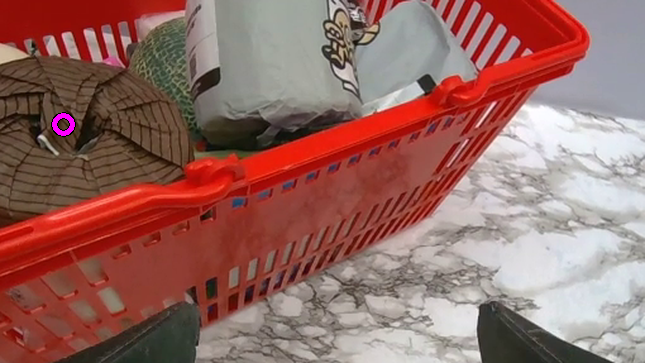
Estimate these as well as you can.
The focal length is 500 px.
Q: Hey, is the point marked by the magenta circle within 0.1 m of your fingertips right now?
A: No
